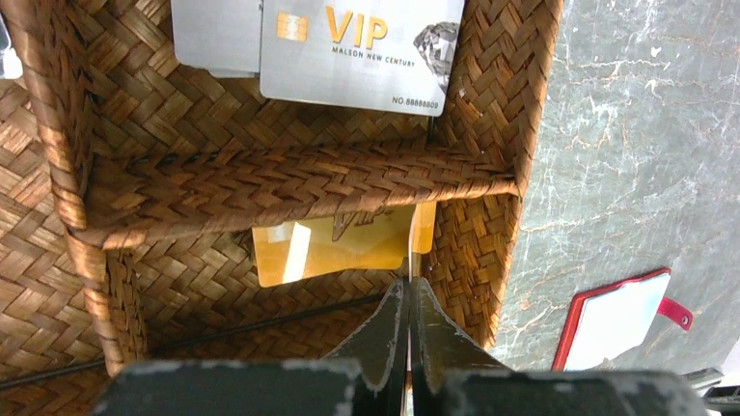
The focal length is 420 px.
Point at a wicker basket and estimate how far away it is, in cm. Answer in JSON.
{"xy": [188, 159], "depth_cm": 16.9}
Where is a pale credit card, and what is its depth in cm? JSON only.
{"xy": [359, 53], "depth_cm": 17.0}
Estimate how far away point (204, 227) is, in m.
0.116
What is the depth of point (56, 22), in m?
0.106
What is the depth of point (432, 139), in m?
0.228
